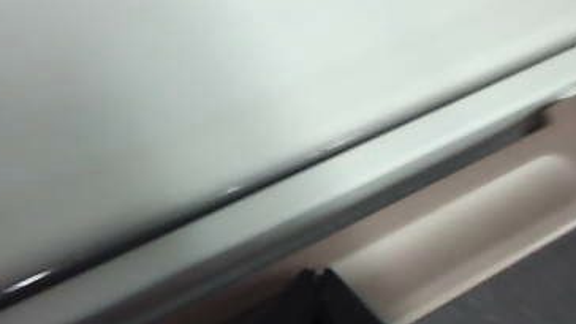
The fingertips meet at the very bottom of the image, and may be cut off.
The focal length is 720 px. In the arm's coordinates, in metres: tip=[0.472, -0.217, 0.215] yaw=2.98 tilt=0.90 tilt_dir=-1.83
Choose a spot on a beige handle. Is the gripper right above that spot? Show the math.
Beige handle: at (494, 222)
Going straight down, the gripper lands at: (321, 322)
Gap right in the picture ≈ 0.036 m
Gap up in the picture ≈ 0.023 m
Picture right, in the arm's axes = (cos(yaw), sin(yaw)) = (cos(2.98), sin(2.98)) = (-0.987, 0.161)
Picture up, in the arm's axes = (-sin(yaw), cos(yaw)) = (-0.161, -0.987)
Move = gap right × picture right + gap up × picture up = 0.036 × (-0.987, 0.161) + 0.023 × (-0.161, -0.987) = (-0.039, -0.017) m
Target = tip + move = (0.472, -0.217) + (-0.039, -0.017) = (0.433, -0.234) m
Length of the move = √((-0.039)² + (-0.017)²) = 0.043 m
Lined up (within 0.02 m)? 0.043 ≥ 0.02, so no
